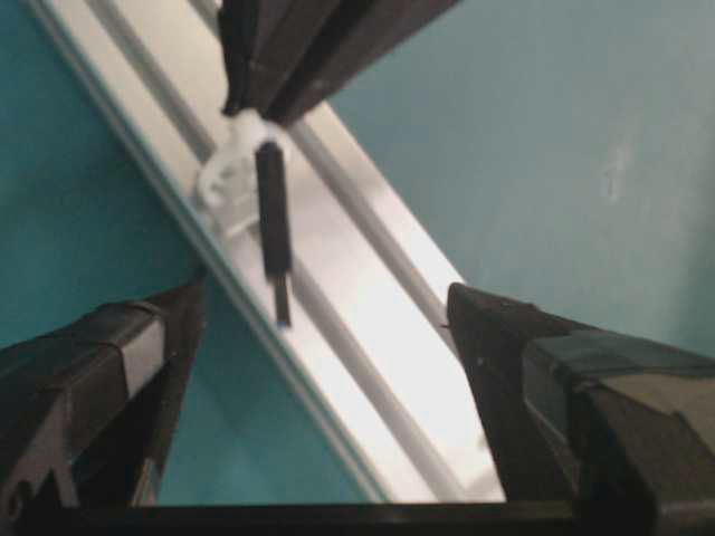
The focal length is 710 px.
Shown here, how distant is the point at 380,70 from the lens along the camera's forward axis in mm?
272

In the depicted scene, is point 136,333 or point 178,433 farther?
point 178,433

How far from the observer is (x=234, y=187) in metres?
0.202

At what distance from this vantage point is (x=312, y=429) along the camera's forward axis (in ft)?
0.716

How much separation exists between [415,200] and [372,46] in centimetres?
11.5

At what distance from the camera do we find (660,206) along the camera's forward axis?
0.277 metres

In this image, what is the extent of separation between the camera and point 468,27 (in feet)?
0.938

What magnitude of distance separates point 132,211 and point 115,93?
0.039 metres

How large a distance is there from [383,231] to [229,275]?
4.7 centimetres

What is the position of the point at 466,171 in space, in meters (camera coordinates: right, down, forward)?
(0.045, -0.034, 0.265)

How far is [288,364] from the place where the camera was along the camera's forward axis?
20.4cm

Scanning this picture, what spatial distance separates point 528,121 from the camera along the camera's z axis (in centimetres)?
27.8

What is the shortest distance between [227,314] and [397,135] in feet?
0.306

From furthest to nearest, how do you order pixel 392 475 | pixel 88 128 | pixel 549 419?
pixel 88 128 → pixel 392 475 → pixel 549 419

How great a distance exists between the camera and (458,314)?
6.08 inches

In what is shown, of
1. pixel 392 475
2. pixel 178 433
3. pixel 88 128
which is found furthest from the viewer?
pixel 88 128

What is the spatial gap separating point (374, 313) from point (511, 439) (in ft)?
0.240

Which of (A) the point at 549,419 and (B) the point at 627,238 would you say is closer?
(A) the point at 549,419

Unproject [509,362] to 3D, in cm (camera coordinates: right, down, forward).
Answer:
(2.8, 1.7, 12.0)

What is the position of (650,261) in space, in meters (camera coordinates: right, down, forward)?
(0.115, 0.000, 0.267)

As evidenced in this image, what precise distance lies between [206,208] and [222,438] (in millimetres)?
69

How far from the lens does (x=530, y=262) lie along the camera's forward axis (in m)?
0.257
